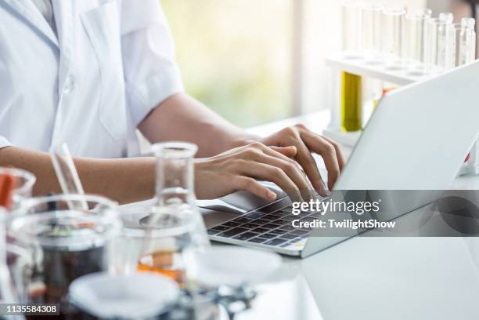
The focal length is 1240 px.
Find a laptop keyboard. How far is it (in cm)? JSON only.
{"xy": [267, 228], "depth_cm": 141.5}
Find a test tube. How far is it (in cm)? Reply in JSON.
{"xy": [415, 40], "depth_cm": 183.3}
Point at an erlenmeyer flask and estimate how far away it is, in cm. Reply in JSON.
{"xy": [178, 185], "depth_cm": 112.3}
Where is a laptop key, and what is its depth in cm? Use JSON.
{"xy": [232, 232], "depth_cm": 140.5}
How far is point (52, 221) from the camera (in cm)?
105.2
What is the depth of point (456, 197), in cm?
159.8
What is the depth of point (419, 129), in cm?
135.3
